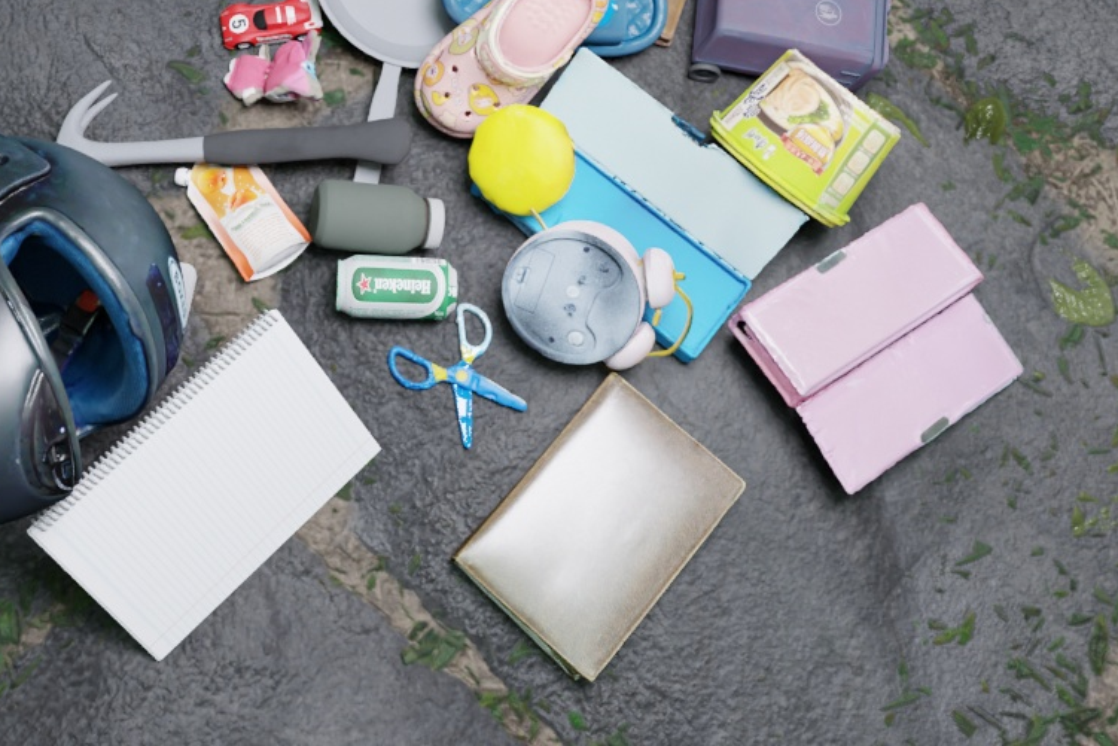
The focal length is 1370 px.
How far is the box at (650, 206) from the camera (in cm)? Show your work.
Edge pixels: (542, 100), (759, 275)
True size across the view ≈ 24.3 cm
Size in pixels = sqrt((759 - 542)^2 + (275 - 100)^2) = 279 px
Depth = focal length * true size / size in pixels = 1370 * 24.3 / 279 = 119.3 cm
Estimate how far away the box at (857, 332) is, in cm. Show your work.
Edge pixels: (786, 402), (981, 272)
True size across the view ≈ 19.9 cm
Size in pixels = sqrt((981 - 786)^2 + (402 - 272)^2) = 234 px
Depth = focal length * true size / size in pixels = 1370 * 19.9 / 234 = 116.5 cm
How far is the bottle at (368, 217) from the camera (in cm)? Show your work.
Edge pixels: (309, 213), (445, 225)
True size across the view ≈ 11.6 cm
Size in pixels = sqrt((445 - 309)^2 + (225 - 213)^2) = 137 px
Depth = focal length * true size / size in pixels = 1370 * 11.6 / 137 = 116.0 cm
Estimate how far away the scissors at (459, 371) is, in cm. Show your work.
Edge pixels: (457, 304), (527, 409)
True size across the view ≈ 10.8 cm
Size in pixels = sqrt((527 - 457)^2 + (409 - 304)^2) = 126 px
Depth = focal length * true size / size in pixels = 1370 * 10.8 / 126 = 117.4 cm
